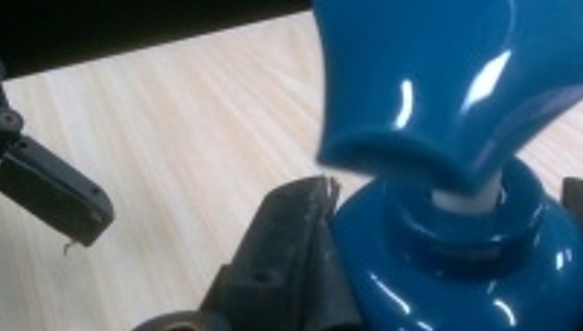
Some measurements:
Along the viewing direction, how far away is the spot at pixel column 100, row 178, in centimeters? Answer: 31.2 cm
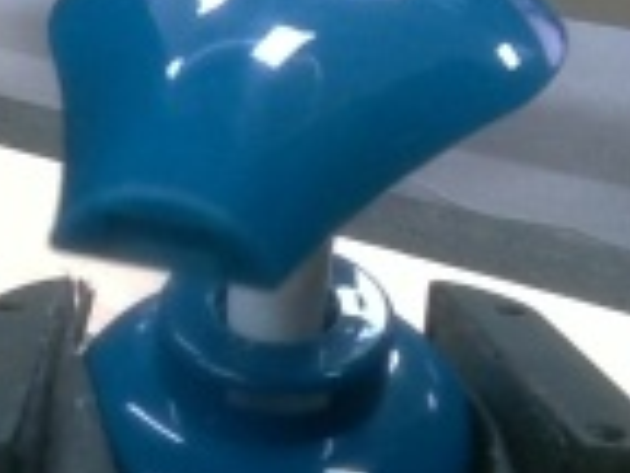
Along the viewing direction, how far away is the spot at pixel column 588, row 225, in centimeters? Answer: 163.5 cm
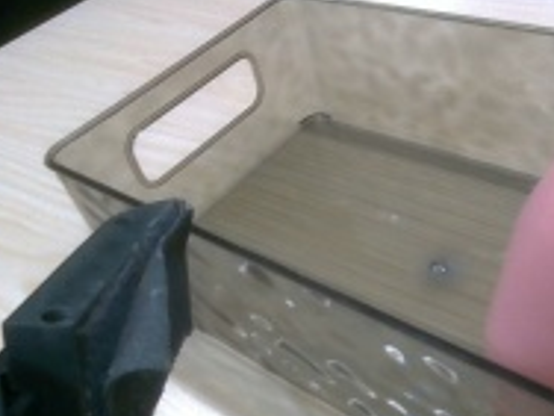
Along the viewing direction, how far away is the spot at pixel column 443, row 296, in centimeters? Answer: 25.7 cm
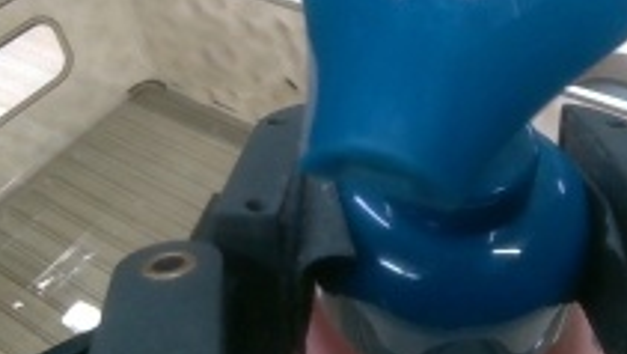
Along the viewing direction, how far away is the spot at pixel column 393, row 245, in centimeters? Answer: 7.4 cm
